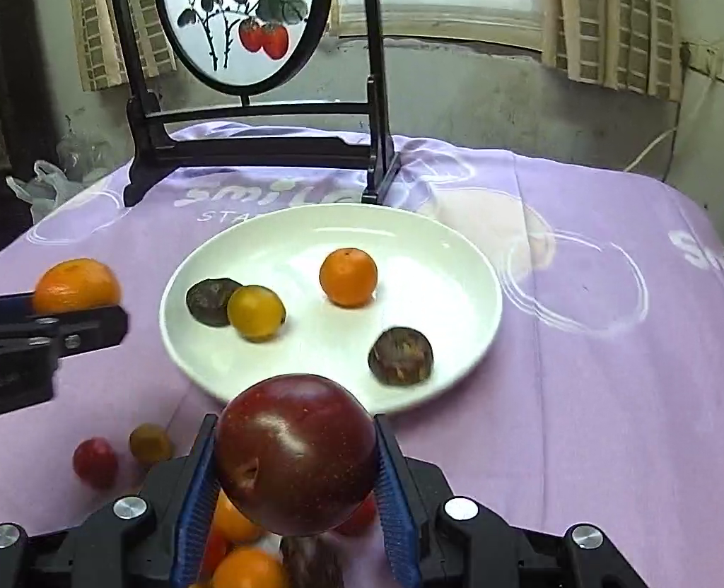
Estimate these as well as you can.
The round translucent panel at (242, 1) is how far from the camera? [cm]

It's about 40.6 centimeters away.

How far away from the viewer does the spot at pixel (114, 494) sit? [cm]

The depth is 21.3 centimeters.

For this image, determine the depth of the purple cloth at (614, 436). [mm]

239 millimeters from the camera.

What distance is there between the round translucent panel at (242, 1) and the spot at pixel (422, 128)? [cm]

Around 74.7 centimeters.

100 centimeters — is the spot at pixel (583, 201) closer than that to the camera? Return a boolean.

true

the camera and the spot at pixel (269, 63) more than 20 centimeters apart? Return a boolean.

true

